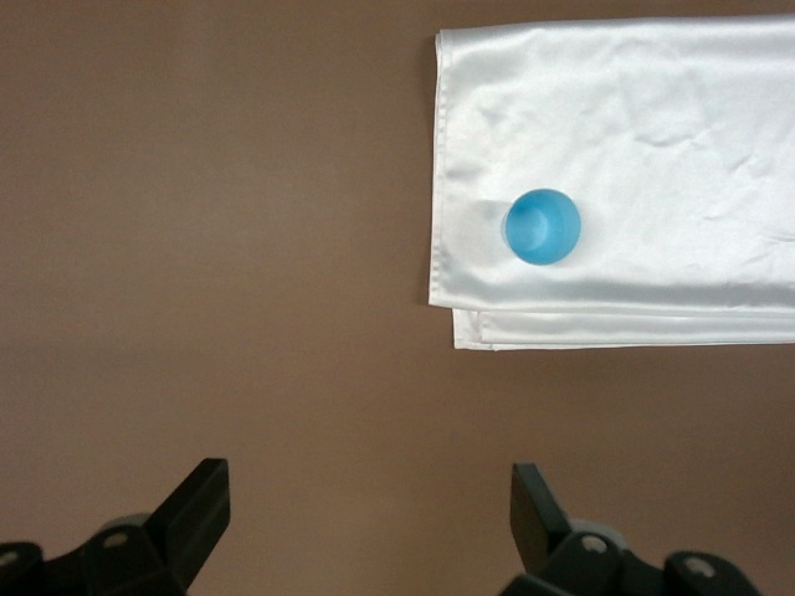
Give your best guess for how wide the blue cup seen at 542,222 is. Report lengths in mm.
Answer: I'd estimate 73 mm.
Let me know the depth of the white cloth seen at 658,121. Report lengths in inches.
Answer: Approximately 21.1 in.
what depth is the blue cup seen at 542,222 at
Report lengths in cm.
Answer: Close to 46.3 cm.
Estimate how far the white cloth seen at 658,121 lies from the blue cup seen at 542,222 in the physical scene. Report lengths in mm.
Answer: It comes to 212 mm.
